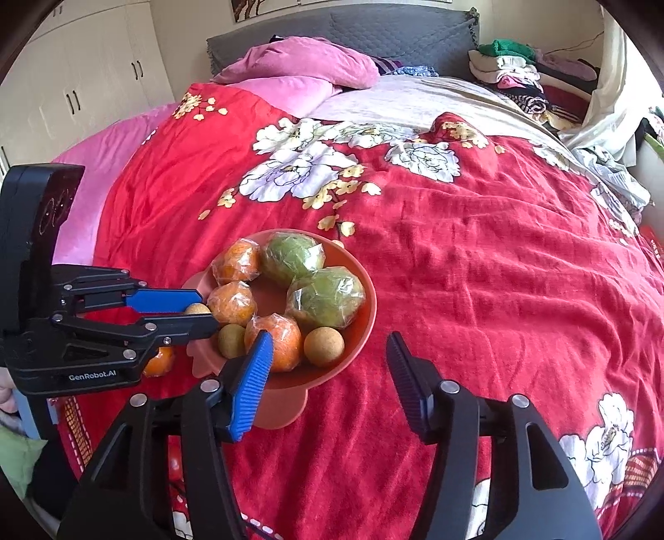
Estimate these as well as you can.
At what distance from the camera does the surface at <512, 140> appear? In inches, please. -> 13.9
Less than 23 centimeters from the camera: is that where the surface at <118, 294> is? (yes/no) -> Yes
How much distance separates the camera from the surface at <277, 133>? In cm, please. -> 43.3
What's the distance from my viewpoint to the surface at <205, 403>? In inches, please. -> 2.5
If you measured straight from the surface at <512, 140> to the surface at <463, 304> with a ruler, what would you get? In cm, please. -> 43.7
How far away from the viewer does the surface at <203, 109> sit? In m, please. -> 0.345
